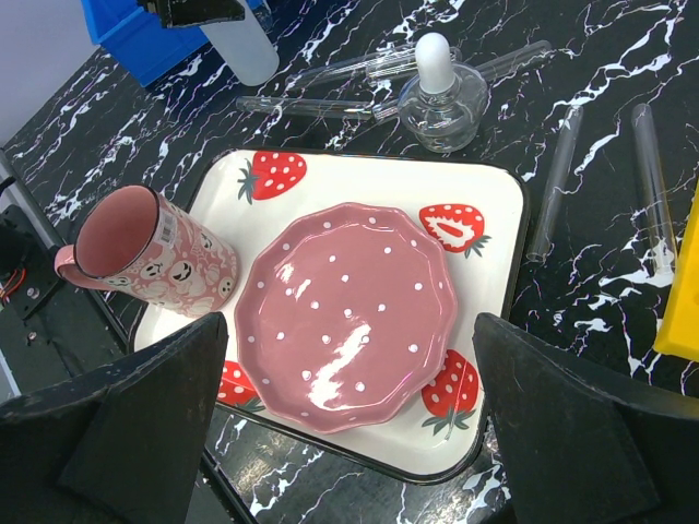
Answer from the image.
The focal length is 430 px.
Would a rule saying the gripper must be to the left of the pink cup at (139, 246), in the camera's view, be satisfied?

No

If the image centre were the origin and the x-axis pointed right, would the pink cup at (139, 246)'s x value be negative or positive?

Negative

